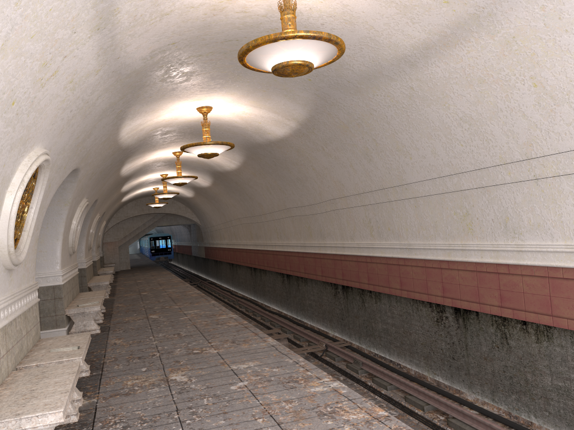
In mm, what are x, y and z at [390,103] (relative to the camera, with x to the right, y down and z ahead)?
(1430, -1531, 6838)

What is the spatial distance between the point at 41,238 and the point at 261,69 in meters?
6.08

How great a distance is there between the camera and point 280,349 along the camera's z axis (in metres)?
6.80

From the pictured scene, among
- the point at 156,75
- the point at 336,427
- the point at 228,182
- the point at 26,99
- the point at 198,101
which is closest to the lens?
the point at 26,99

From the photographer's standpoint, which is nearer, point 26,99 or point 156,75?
point 26,99

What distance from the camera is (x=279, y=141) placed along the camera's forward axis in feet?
34.6

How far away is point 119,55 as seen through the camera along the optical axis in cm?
497

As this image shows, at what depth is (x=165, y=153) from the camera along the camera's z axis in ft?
44.8

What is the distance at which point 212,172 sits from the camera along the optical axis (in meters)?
16.5

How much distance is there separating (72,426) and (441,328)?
5.41 meters

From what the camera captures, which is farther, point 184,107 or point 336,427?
point 184,107

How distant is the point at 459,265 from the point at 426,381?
222 centimetres

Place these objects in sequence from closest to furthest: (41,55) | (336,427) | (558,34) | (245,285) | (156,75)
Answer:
(41,55), (336,427), (558,34), (156,75), (245,285)

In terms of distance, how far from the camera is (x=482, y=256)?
6.55 m

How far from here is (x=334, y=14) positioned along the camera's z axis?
5.43 meters

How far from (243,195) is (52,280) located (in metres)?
8.43

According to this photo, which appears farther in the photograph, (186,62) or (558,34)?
(186,62)

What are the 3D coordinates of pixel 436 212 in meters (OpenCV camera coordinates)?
(2.22, -0.04, 7.36)

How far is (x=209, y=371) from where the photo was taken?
599 centimetres

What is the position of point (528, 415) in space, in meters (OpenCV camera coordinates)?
(2.99, 2.48, 6.15)

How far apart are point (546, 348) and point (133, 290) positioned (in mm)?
13395

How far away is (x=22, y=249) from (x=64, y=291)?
4.49 meters

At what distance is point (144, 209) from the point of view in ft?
89.8
